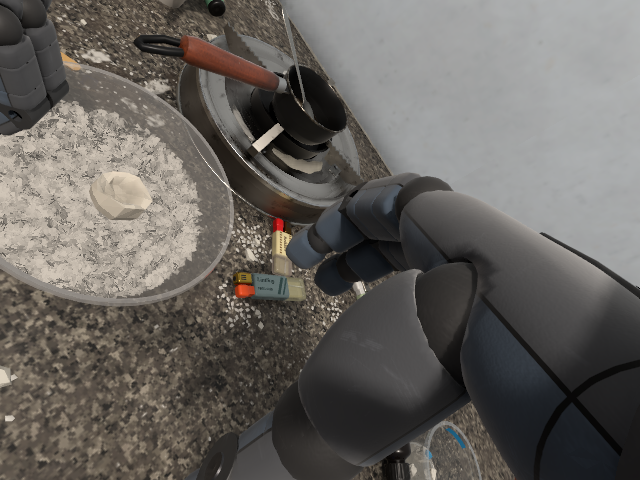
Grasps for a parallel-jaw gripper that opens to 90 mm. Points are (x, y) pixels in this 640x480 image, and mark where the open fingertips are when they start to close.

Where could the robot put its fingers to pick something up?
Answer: [[256, 266], [263, 312]]

